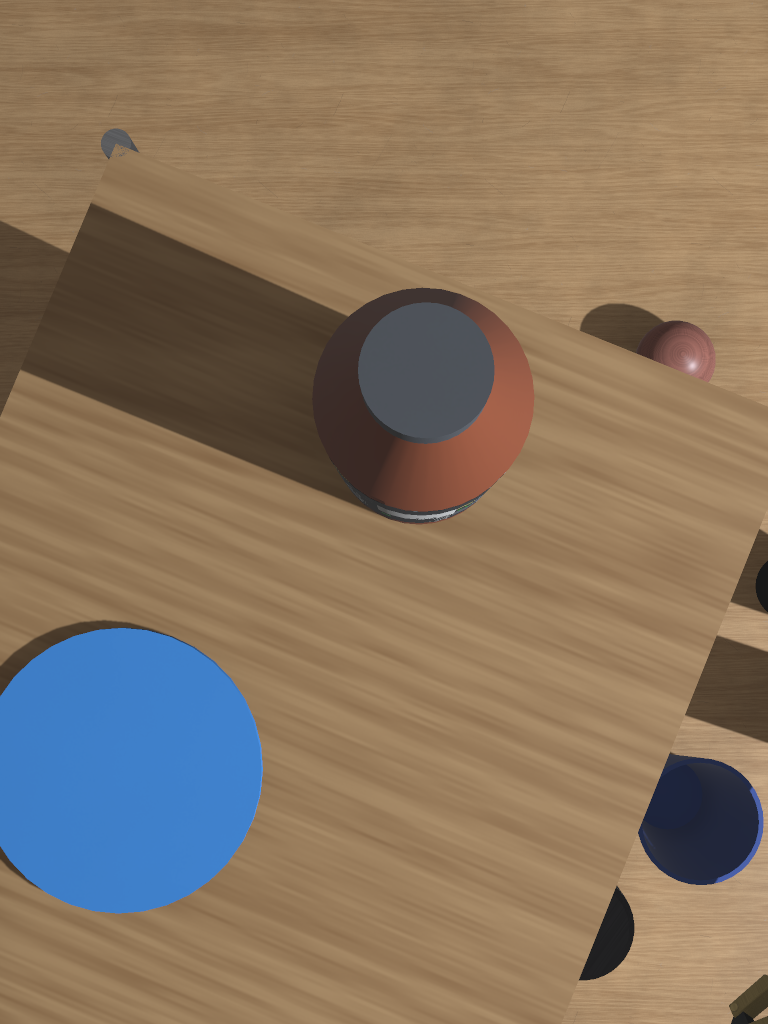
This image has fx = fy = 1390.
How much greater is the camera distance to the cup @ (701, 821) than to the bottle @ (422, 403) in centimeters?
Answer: Approx. 66.6 centimetres
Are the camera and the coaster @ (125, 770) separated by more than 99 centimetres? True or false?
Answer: False
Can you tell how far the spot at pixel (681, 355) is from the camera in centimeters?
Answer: Approx. 95.0 centimetres
